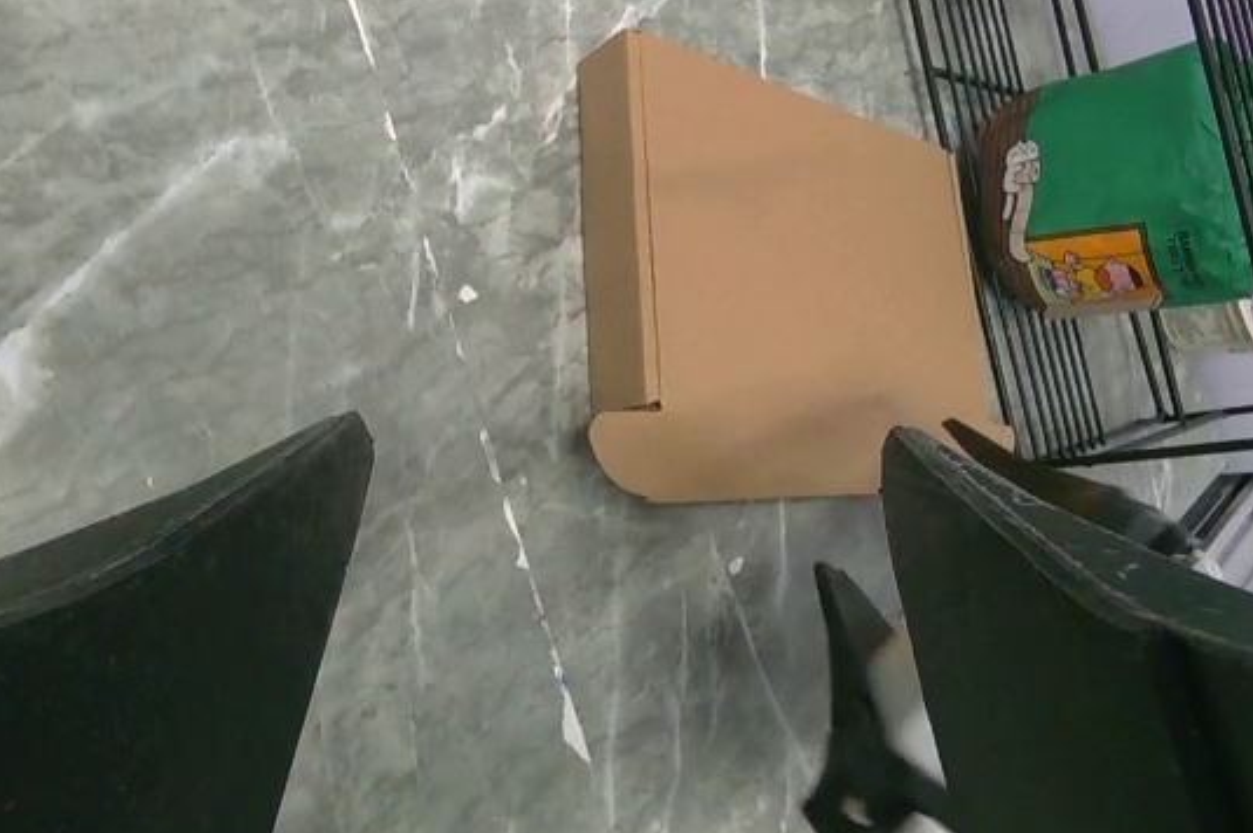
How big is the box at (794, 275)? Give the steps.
Actual size ~ 15.8 cm
Edges: (788, 89), (803, 495)
Apparent size = sqrt((803 - 788)**2 + (495 - 89)**2) = 406 px
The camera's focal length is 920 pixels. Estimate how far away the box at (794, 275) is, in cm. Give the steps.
Depth = focal length * actual size / apparent size = 920 * 15.8 / 406 = 35.8 cm
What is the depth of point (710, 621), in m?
0.33
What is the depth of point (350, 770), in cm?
23.9
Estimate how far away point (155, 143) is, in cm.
23.7
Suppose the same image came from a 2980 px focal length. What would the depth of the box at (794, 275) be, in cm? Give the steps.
Depth = focal length * actual size / apparent size = 2980 * 15.8 / 406 = 116.0 cm
